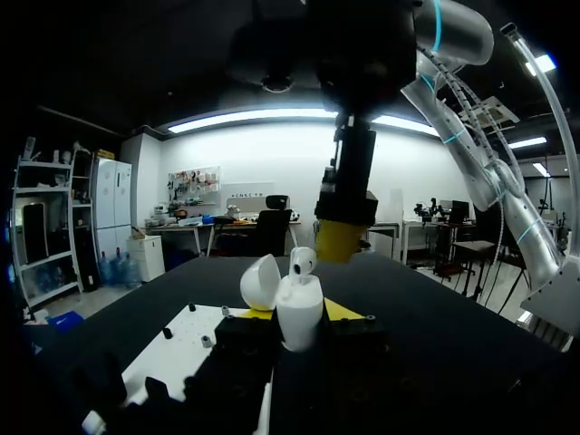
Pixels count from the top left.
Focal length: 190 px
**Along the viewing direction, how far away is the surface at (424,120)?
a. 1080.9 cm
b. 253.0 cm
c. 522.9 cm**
b.

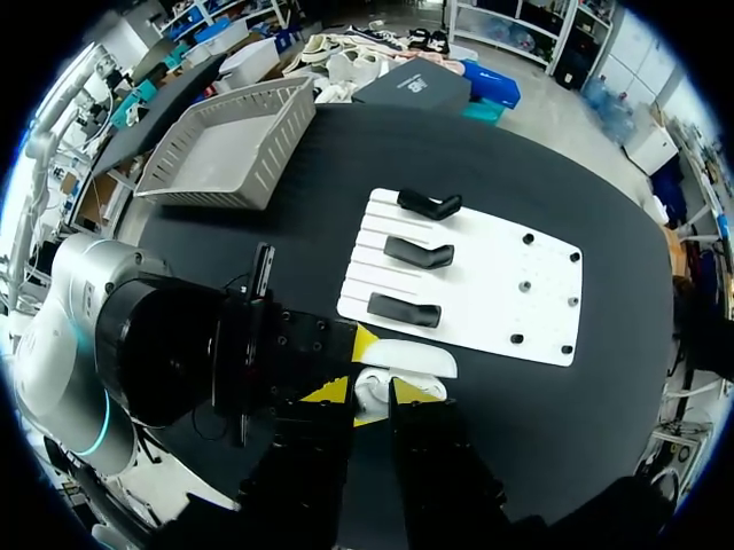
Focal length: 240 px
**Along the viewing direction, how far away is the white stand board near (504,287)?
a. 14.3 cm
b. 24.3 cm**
b.

